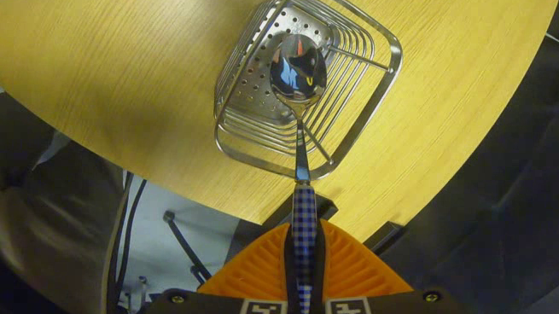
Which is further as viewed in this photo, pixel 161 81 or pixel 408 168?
pixel 408 168

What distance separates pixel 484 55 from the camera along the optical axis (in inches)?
9.90

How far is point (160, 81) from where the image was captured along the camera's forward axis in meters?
0.208

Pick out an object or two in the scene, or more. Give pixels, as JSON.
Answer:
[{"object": "spoon", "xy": [299, 71]}, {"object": "wire cutlery holder", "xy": [352, 126]}]

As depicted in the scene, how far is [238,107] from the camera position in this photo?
22.9 cm

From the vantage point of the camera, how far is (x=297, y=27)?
0.659ft

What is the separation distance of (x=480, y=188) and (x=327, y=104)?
1.850ft

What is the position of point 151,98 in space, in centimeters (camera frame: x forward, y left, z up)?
(21.4, 10.9, 5.2)

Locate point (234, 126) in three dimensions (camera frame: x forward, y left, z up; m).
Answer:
(0.240, 0.040, 0.029)

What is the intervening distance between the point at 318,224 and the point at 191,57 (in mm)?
170

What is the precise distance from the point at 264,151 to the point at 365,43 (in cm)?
14.5

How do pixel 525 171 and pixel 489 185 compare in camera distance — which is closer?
pixel 525 171

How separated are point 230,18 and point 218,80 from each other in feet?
0.193

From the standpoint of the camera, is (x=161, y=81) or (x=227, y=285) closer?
(x=227, y=285)

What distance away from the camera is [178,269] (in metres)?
1.046

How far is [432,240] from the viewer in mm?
627

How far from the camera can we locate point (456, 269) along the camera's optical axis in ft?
1.818

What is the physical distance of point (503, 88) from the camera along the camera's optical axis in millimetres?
284
